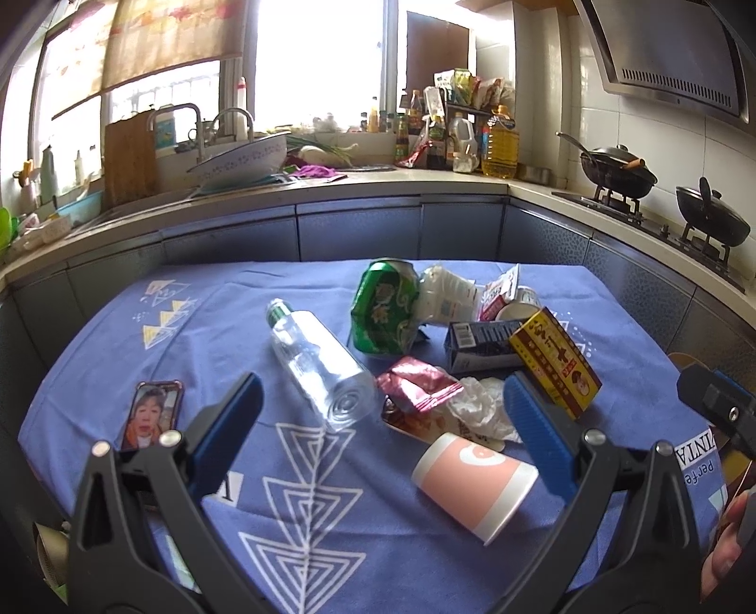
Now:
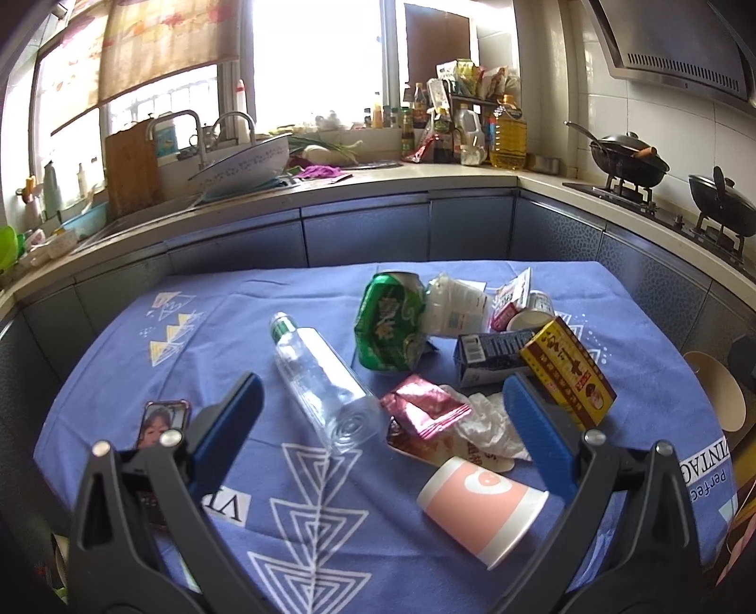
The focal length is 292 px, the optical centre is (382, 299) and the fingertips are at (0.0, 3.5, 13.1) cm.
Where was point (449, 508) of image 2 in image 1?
[443, 482]
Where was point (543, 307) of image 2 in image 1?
[530, 300]
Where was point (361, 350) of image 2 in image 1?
[356, 334]
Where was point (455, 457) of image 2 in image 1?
[448, 433]
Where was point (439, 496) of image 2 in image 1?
[433, 470]
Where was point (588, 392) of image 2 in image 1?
[575, 378]
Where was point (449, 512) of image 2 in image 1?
[444, 487]
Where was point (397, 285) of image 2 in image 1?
[393, 272]
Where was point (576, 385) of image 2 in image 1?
[563, 371]
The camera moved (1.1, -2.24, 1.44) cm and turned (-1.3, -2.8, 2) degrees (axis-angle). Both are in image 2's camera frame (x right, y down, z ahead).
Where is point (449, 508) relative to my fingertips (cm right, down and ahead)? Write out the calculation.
Match in image 1: (443, 482)
Lens distortion: too large to triangulate
Estimated depth ≈ 16.1 cm
Right of the camera ≈ 4.6 cm
Down from the camera ≈ 14.6 cm
From the fingertips = (right, down, depth) - fingertips = (4.6, 14.6, 16.1) - (0.0, 3.5, 13.1) = (4.6, 11.1, 3.0) cm
Between the fingers? no
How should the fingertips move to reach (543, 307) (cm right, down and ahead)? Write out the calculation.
Match in image 1: (530, 300)
Lens distortion: too large to triangulate
Estimated depth ≈ 31.1 cm
Right of the camera ≈ 19.2 cm
Down from the camera ≈ 1.0 cm
From the fingertips = (right, down, depth) - fingertips = (19.2, 1.0, 31.1) - (0.0, 3.5, 13.1) = (19.2, -2.5, 18.0) cm
Between the fingers? no
